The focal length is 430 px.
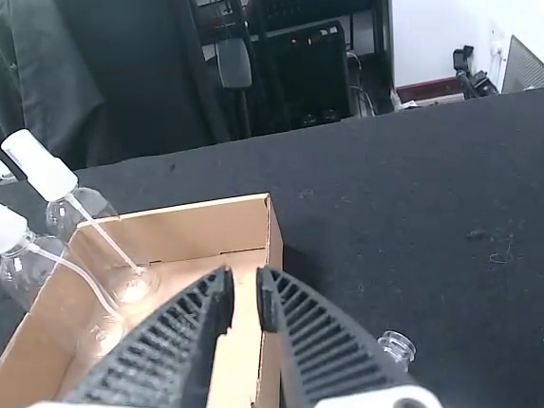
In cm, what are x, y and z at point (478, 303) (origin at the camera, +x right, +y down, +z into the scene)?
(11.8, 5.7, 24.9)

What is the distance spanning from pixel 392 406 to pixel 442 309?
0.193 m

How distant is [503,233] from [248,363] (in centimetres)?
18.0

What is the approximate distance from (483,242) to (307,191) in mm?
134

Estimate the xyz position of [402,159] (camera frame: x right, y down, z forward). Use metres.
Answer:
(0.105, -0.035, 0.349)

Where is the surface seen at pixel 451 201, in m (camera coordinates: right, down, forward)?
(0.126, -0.002, 0.306)

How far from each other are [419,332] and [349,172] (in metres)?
0.149

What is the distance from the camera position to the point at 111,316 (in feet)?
0.985

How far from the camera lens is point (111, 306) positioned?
0.996 feet

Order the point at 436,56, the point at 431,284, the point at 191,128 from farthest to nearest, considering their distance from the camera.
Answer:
the point at 436,56
the point at 191,128
the point at 431,284

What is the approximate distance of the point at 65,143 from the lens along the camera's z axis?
20.73 inches

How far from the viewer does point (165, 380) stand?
0.085 meters

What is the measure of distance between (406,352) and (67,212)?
0.706ft

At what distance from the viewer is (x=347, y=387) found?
0.084m

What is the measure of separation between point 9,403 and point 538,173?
1.200 feet

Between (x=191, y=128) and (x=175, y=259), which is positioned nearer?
(x=175, y=259)

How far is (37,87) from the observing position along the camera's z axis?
0.510 m

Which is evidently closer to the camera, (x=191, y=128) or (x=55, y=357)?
(x=55, y=357)

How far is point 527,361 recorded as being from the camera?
21.9cm

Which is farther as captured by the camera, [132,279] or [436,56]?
[436,56]

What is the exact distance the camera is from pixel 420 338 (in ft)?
0.795

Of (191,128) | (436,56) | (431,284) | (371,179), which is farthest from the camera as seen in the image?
(436,56)

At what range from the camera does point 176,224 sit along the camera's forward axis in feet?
1.021
